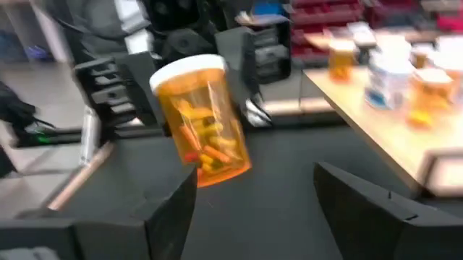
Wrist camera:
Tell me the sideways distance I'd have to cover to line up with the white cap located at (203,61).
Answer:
Left 27 mm.
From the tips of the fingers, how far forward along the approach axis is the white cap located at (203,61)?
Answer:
42 mm.
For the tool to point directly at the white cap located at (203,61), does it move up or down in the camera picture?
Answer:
Up.
